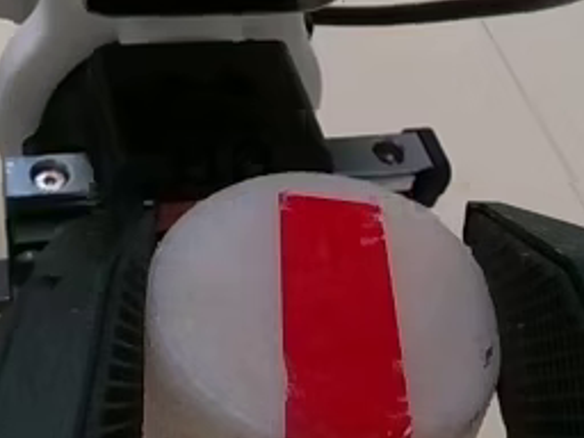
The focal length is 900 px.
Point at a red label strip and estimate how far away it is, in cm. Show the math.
Position in the image: (347, 409)
Edges: (286, 363), (402, 368)
Size in pixels = sqrt((402 - 286)^2 + (368 - 363)^2) = 116 px
True size: about 1.1 cm
Distance = focal length * true size / size in pixels = 900 * 1.1 / 116 = 8.5 cm
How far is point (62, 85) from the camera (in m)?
0.16
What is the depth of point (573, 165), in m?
0.43
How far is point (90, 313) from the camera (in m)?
0.07
